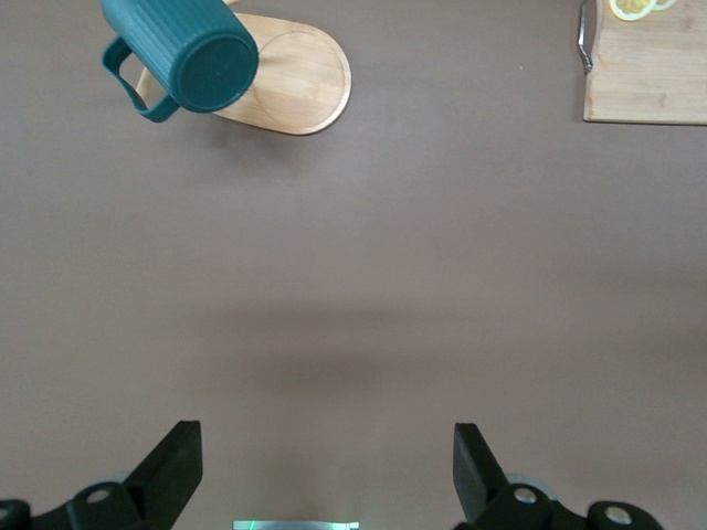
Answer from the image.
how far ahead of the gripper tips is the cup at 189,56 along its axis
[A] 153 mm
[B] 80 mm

A

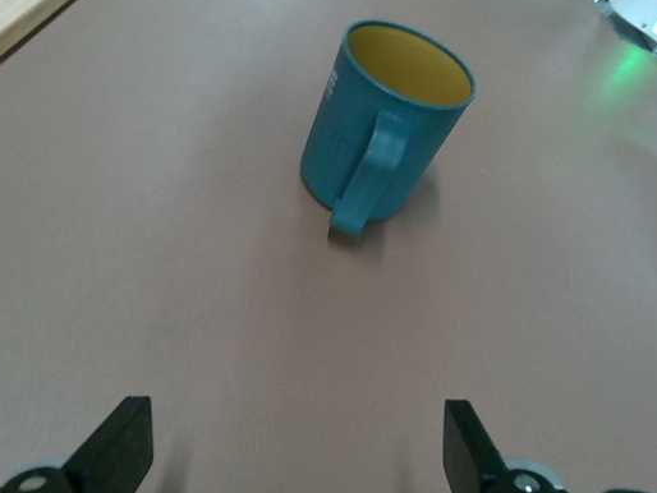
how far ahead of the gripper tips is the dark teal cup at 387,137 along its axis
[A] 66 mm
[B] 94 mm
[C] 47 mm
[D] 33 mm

B

